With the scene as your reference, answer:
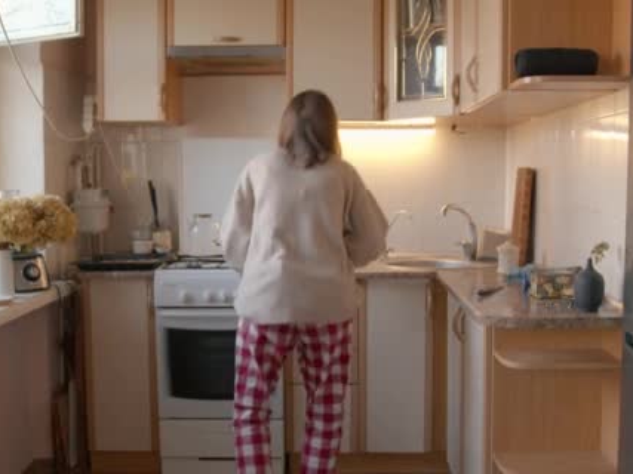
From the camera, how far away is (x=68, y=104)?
340 cm

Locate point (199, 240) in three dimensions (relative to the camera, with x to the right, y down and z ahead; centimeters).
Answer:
(-52, 2, 348)

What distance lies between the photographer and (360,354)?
10.2 ft

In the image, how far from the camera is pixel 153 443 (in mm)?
3198

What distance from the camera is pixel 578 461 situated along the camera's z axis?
2161mm

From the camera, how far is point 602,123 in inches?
90.9

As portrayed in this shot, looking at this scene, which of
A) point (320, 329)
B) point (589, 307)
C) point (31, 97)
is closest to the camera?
point (589, 307)

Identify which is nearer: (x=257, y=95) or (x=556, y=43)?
(x=556, y=43)

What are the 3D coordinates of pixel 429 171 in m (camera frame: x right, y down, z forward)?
(0.52, -0.31, 3.61)

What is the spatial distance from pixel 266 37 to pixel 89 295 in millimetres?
1304

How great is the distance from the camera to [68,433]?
127 inches

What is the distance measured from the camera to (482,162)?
3597mm

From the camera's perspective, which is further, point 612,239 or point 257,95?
point 257,95

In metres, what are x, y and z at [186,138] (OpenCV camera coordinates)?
(-0.59, -0.45, 3.55)

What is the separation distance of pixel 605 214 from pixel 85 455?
2.32m

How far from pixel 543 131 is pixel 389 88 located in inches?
27.5

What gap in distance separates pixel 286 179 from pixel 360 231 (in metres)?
0.31

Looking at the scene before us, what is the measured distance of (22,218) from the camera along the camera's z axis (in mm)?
2421

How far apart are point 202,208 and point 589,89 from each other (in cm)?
186

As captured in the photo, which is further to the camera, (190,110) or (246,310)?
(190,110)

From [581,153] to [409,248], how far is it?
1244 mm

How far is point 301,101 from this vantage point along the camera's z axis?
7.70 feet

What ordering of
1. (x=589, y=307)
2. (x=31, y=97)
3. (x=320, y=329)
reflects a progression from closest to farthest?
(x=589, y=307)
(x=320, y=329)
(x=31, y=97)
